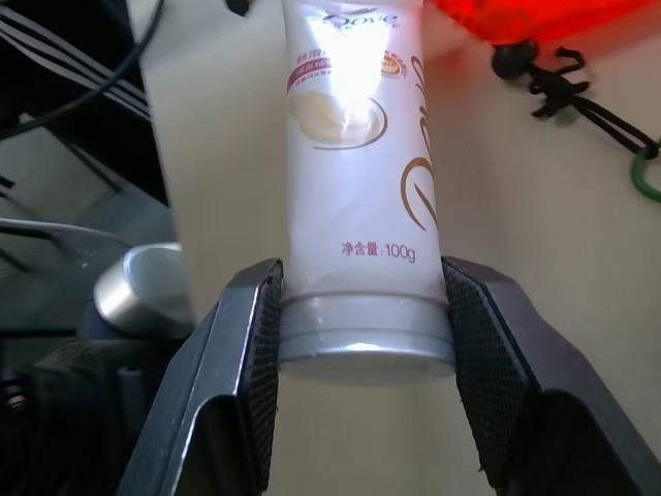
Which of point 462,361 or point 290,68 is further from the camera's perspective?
point 290,68

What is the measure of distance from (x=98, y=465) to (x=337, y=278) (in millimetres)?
251

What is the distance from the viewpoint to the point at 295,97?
11.4cm

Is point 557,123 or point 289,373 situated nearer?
point 289,373

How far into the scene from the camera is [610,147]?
0.14m

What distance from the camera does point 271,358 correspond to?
76mm

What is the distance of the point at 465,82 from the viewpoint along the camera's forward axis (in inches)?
6.80

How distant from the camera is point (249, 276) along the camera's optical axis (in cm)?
8.4

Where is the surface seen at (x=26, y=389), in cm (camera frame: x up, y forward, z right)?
(-8.0, 22.9, -17.0)

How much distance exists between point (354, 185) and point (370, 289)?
0.085ft

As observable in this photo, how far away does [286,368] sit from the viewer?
0.277ft

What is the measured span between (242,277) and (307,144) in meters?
0.04

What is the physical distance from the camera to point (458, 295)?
0.273 feet

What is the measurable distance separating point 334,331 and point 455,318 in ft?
0.09

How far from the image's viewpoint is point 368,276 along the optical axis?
83mm

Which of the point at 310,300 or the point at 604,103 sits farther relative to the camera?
the point at 604,103

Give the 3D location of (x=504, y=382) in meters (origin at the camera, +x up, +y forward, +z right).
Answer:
(-0.021, 0.063, 0.028)

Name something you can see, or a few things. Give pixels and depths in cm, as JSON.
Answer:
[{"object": "tube", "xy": [356, 155], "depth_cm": 9.8}]
